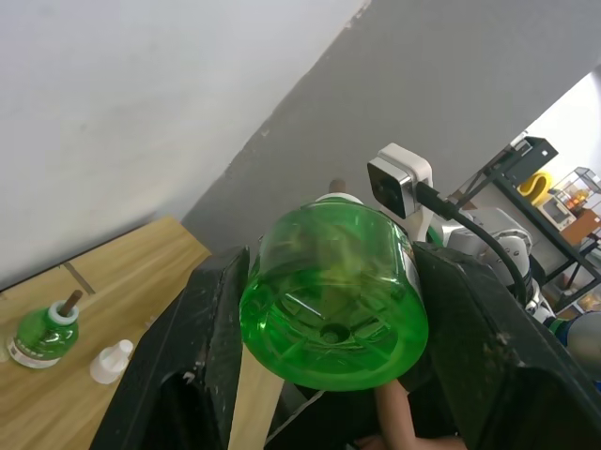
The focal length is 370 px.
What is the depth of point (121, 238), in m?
0.474
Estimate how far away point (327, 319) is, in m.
0.086
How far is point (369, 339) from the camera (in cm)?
8.8
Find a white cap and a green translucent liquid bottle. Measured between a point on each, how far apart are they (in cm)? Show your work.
White cap: at (111, 361), depth ≈ 32.4 cm
Green translucent liquid bottle: at (332, 314), depth ≈ 8.5 cm
Offset across the image ≈ 20.3 cm
Depth offset = 32.4 − 8.5 = 23.9 cm
Straight-line distance = √(offset across the image² + depth offset²) = √(20.3² + 23.9²) = 31.4 cm
